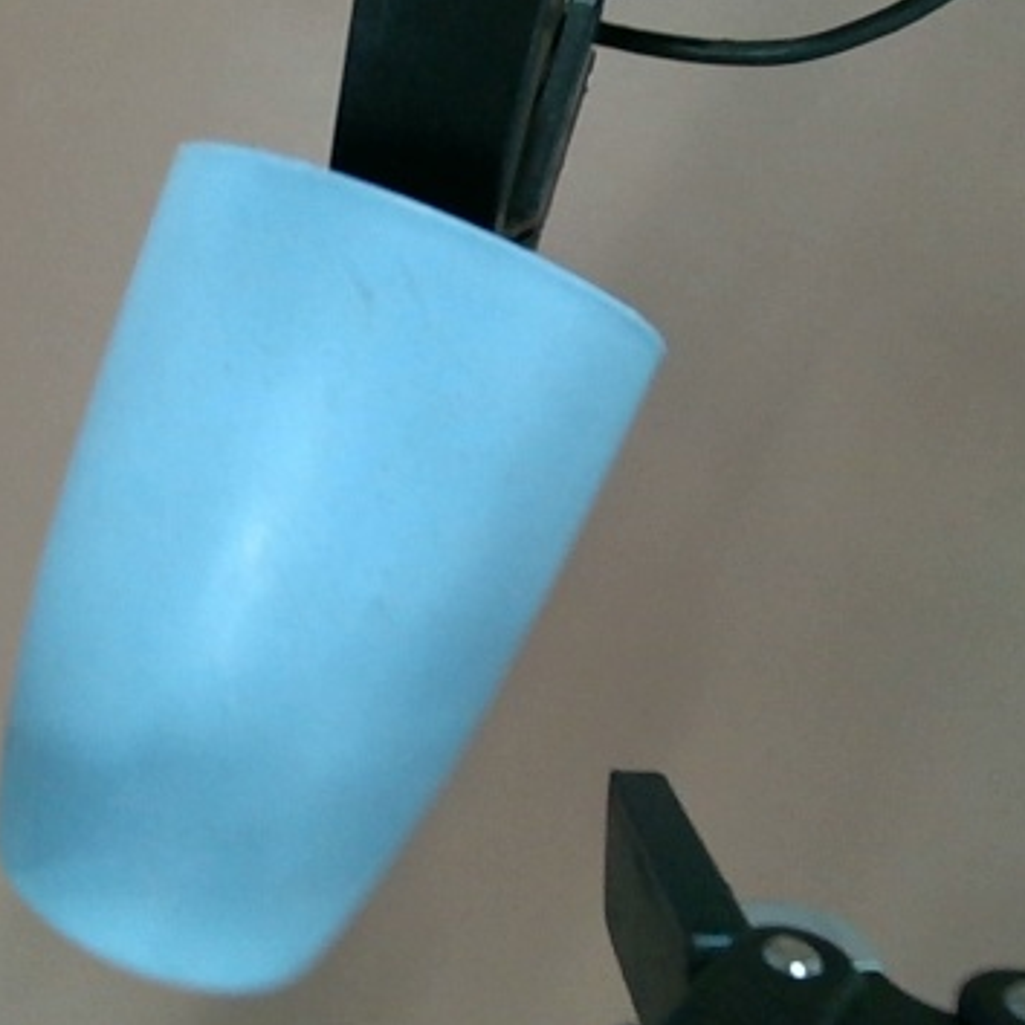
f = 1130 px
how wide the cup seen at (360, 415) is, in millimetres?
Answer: 72 millimetres
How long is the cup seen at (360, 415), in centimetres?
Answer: 11.6 centimetres
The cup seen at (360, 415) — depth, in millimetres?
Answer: 149 millimetres
